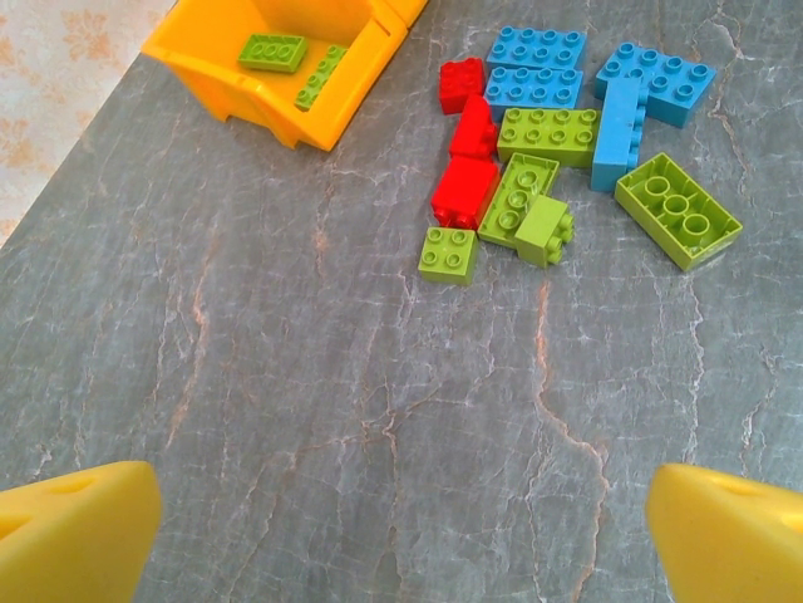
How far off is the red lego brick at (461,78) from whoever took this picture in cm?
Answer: 36 cm
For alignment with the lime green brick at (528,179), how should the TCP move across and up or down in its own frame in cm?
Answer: right by 8 cm / up by 0 cm
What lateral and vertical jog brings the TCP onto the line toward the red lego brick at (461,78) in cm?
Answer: right by 4 cm / up by 6 cm
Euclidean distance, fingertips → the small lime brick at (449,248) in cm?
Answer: 24 cm
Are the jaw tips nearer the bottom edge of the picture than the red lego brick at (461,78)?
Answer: yes
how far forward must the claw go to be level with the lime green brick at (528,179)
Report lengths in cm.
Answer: 27 cm
